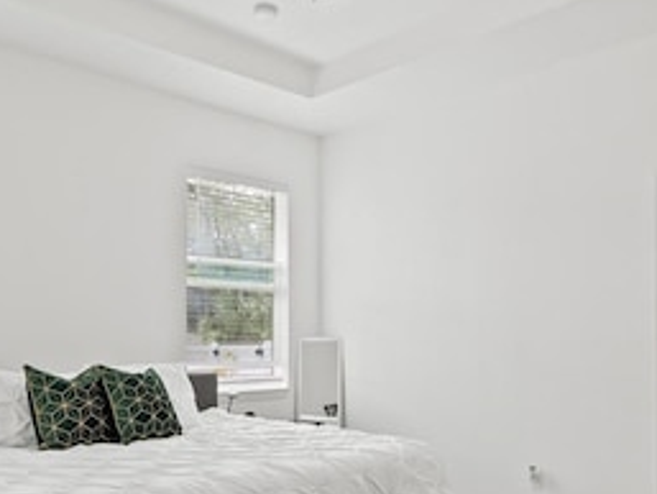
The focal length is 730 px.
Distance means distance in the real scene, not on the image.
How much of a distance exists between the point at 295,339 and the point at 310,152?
4.84ft

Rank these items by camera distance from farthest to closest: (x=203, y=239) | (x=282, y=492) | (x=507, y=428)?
(x=203, y=239), (x=507, y=428), (x=282, y=492)

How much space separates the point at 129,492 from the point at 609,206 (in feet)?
9.75

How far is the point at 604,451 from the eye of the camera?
385 cm

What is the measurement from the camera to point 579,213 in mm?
4156

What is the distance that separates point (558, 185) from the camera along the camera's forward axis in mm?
4282

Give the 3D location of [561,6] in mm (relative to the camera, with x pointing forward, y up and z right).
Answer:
(3705, 1163, 1168)

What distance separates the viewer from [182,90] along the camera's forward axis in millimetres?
4985

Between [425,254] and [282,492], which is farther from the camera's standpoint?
[425,254]

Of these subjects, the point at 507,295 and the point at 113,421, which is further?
the point at 507,295

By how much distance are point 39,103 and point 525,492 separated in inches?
144

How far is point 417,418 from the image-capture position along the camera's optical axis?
494 cm

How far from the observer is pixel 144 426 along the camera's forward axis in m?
3.70

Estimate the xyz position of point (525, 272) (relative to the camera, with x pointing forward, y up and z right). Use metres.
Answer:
(4.38, -0.17, 1.22)

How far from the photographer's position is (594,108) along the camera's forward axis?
4165 mm

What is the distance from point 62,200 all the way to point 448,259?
241 cm

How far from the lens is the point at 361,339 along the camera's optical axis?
5446mm

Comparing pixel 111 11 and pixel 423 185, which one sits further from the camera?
pixel 423 185

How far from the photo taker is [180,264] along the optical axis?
500 cm

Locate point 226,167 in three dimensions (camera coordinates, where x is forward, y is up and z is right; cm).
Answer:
(532, 52, -69)

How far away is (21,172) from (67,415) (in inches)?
59.8

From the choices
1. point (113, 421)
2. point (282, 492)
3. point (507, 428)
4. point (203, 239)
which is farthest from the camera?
point (203, 239)

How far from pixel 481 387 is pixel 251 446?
1862mm
